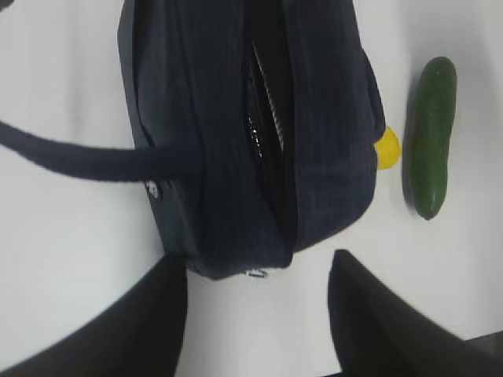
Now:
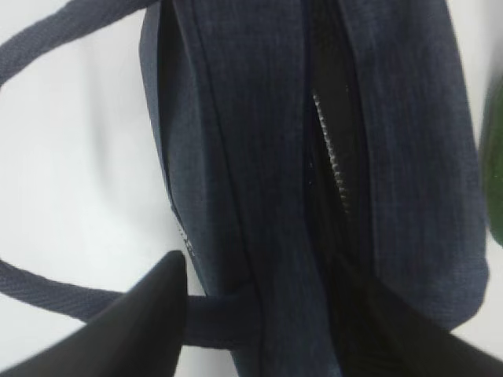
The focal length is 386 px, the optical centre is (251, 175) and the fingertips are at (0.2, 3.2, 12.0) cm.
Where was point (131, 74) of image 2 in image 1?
[108, 56]
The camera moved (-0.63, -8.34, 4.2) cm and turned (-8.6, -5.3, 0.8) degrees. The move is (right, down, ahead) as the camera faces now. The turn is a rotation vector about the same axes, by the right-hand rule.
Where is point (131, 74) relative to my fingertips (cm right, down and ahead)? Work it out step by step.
In image 1: (108, 56)
Lens distortion: small
With the camera's turn undone = (108, 56) rotated by (8.6, 5.3, -0.8) degrees = (138, -4)
Parallax in y = -4 - 74 = -78 px
Pixels from centre = -4 - 175 = -179 px
Depth = (focal length * move down - pixels from centre * move ahead) / parallax = (386 * (-8.34) - (-179) * 4.2) / (-78) = (-3219.24 - (-751.8)) / (-78) = -2467.44 / (-78) = 31.6 cm
Right of the camera = (x - centre x) * depth / focal length = (131 - 251) * 31.6 / 386 = -9.8 cm
Down from the camera = (y - centre y) * depth / focal length = (74 - 175) * 31.6 / 386 = -8.3 cm
From the fingertips = (right, down, depth) - fingertips = (-9.8, -8.3, 31.6) - (0.2, 3.2, 12.0) = (-10.0, -11.5, 19.6) cm
Between the fingers? no
